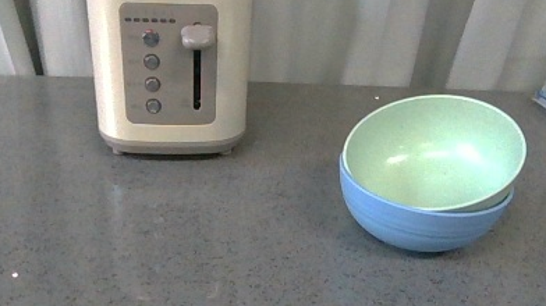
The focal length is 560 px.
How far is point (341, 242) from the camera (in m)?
0.45
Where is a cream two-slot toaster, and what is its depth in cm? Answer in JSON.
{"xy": [167, 47], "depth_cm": 48.7}
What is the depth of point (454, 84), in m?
0.79
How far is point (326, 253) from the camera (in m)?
0.43
